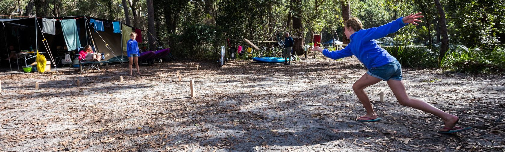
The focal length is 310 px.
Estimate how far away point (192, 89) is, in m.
5.969
